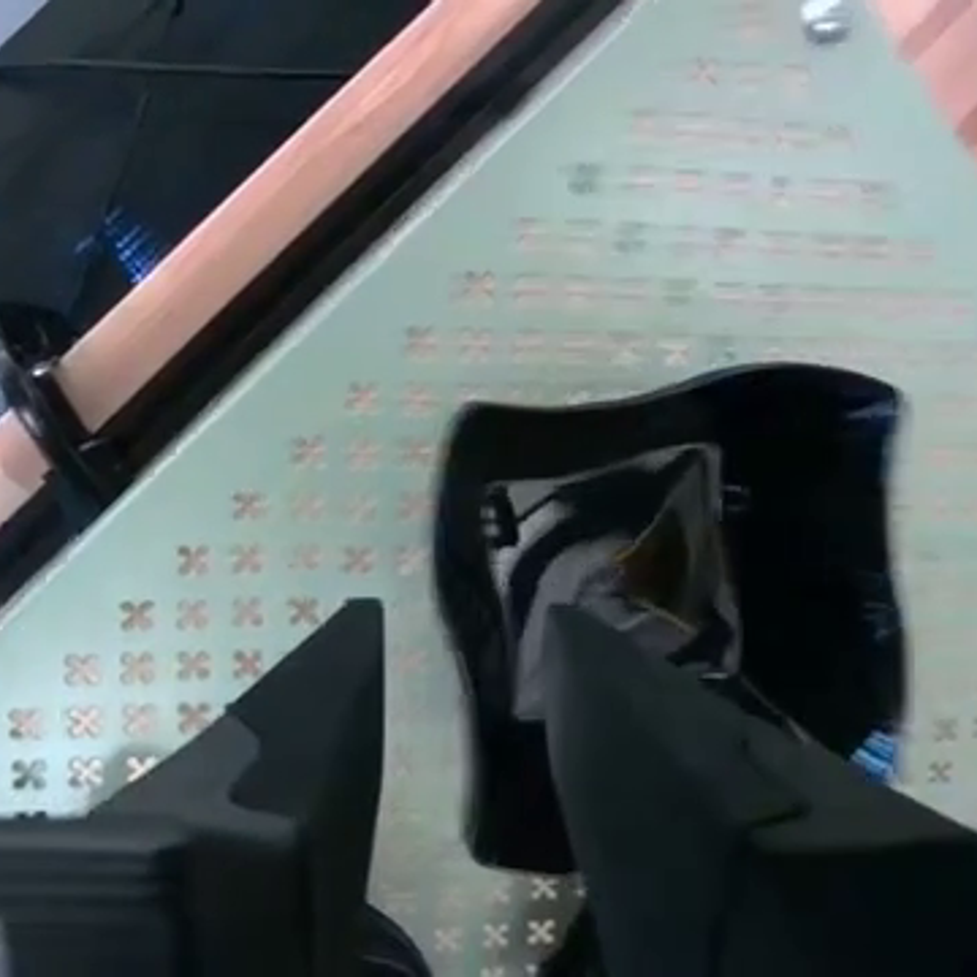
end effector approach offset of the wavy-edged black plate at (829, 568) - 2.0 inches
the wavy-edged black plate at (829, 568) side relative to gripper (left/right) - Right
